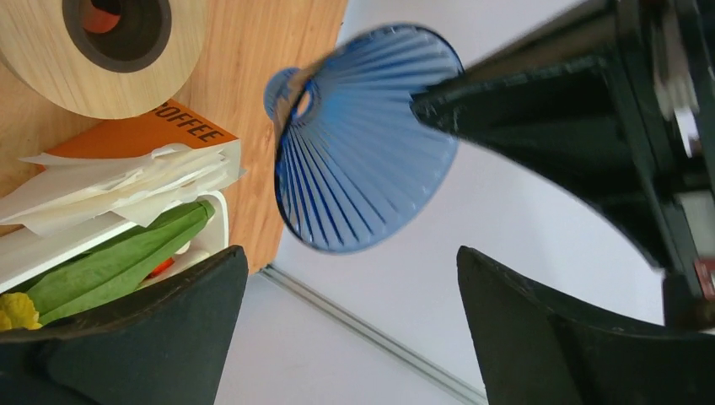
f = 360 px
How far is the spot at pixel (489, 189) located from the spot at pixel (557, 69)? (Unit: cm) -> 60.9 cm
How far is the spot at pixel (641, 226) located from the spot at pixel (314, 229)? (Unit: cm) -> 12.8 cm
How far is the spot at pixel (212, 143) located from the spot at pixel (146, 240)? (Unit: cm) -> 14.0 cm
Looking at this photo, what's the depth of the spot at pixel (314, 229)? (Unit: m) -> 0.152 m
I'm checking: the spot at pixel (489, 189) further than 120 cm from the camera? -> no
